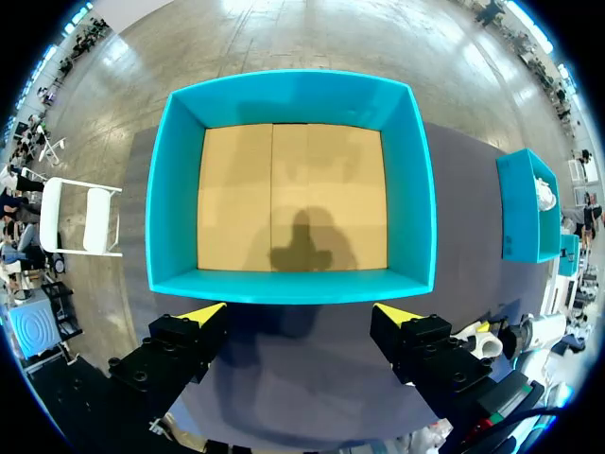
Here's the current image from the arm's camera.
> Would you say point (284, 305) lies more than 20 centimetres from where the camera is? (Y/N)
Y
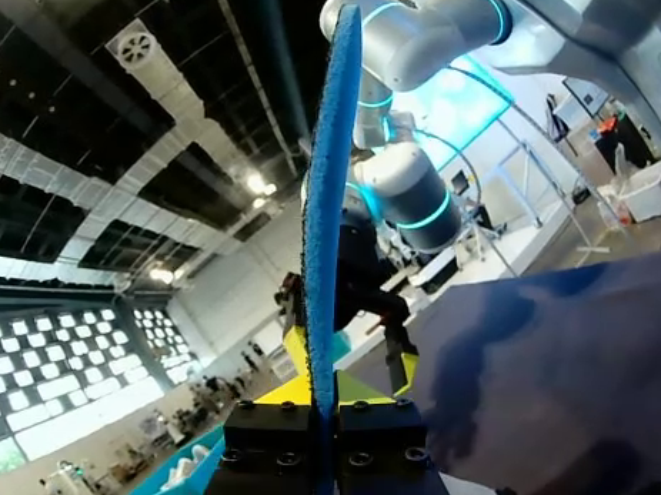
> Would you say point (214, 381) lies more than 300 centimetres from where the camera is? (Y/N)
Y
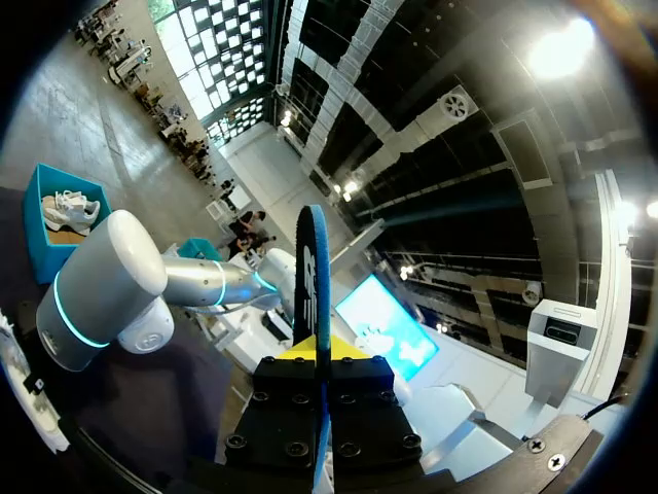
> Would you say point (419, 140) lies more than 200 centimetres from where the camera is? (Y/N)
Y
